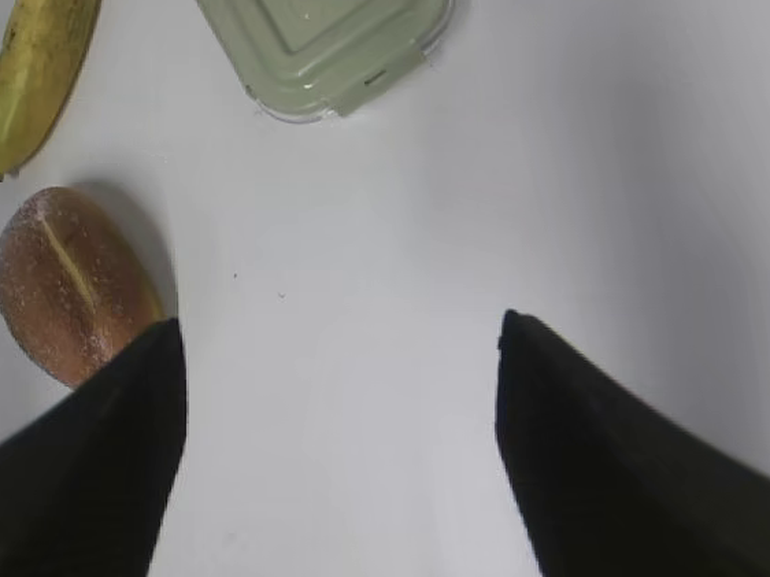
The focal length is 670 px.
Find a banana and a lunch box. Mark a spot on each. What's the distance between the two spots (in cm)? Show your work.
Banana: at (39, 43), depth: about 37.1 cm
Lunch box: at (310, 7), depth: about 29.7 cm
Offset across the image: about 15.2 cm
Depth offset = 37.1 - 29.7 = 7.4 cm
Distance = sqrt(offset across the image^2 + depth offset^2) = sqrt(15.2^2 + 7.4^2) = 16.9 cm
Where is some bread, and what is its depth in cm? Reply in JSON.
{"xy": [69, 283], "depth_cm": 32.9}
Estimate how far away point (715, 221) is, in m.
0.30
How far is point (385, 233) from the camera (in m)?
0.34
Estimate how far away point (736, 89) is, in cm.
29.9
